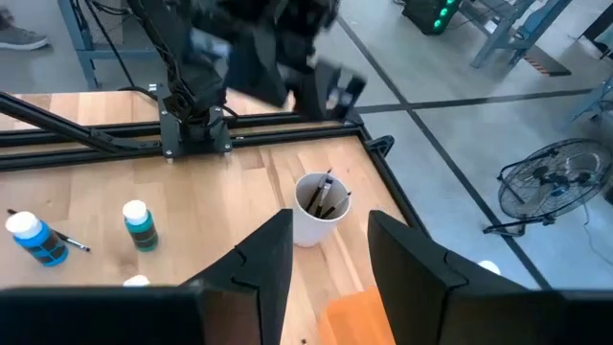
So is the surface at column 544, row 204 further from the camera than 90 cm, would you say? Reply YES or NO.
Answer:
YES
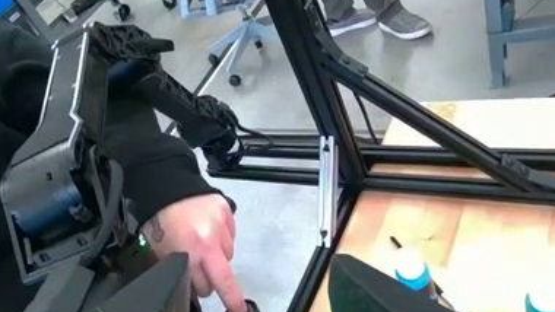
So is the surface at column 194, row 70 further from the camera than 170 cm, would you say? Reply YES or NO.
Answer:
YES
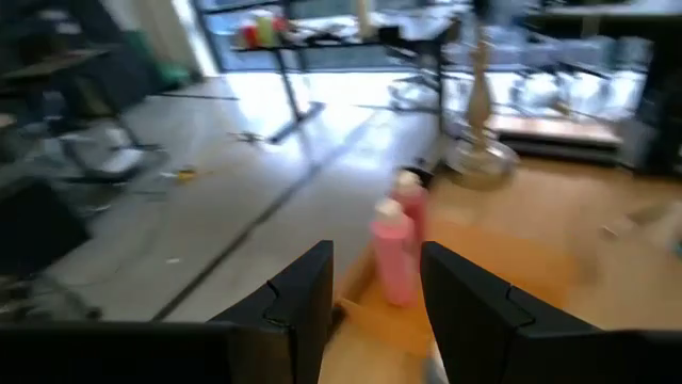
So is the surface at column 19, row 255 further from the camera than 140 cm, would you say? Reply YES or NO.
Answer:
YES
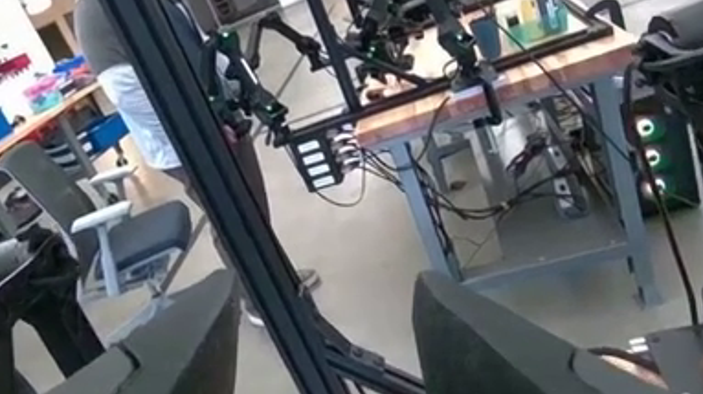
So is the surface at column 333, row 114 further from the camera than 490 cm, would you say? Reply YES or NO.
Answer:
NO
